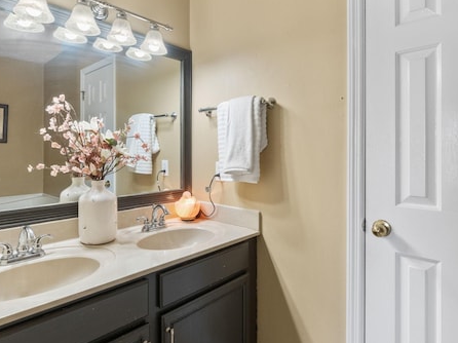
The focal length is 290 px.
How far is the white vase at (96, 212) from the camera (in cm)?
137.4
